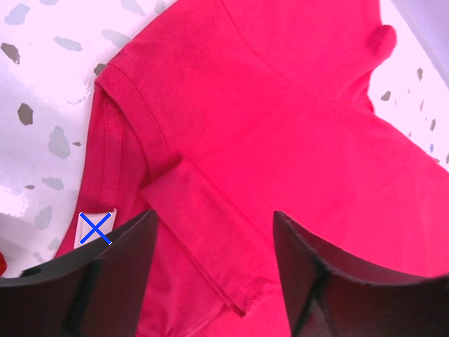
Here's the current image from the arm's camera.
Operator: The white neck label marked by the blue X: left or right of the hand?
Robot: left
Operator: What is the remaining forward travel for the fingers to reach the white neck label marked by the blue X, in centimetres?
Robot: 1.6
